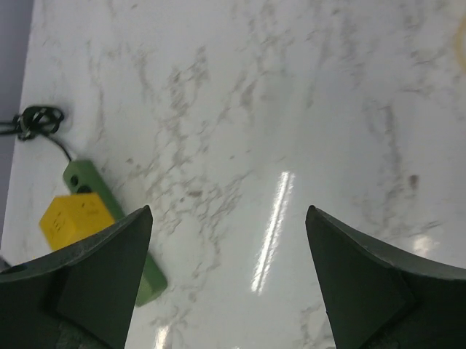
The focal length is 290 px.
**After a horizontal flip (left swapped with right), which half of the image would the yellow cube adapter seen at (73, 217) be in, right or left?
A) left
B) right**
B

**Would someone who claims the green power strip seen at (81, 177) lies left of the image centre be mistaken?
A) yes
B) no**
B

